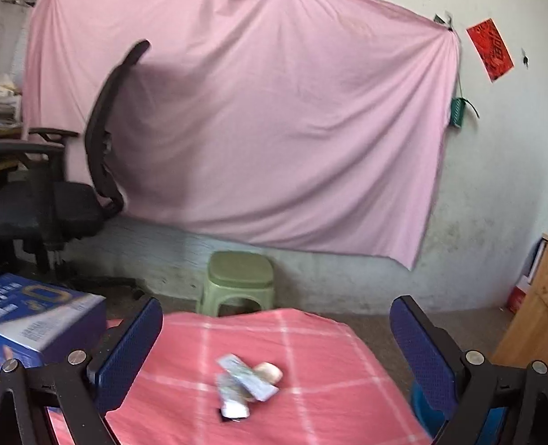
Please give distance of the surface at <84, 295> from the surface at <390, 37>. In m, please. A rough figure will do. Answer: Approximately 1.25 m.
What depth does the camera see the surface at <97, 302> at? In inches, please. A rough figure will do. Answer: Approximately 10 in.
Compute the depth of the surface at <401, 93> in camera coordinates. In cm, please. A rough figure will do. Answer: Approximately 93 cm.
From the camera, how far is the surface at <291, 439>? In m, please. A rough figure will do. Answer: Approximately 0.20 m.
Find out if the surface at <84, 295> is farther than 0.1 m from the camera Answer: Yes.
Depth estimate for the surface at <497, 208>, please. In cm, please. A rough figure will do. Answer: Approximately 120 cm.
